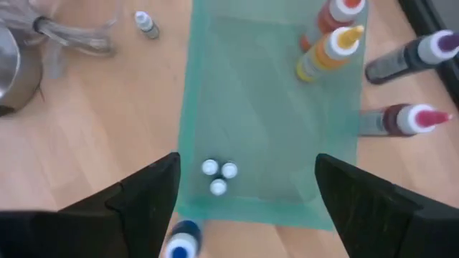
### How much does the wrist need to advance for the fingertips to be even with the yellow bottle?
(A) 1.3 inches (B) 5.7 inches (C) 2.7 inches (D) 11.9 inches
B

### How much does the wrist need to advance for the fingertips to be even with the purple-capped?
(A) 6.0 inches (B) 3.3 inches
A

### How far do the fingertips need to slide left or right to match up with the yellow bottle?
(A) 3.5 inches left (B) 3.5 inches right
B

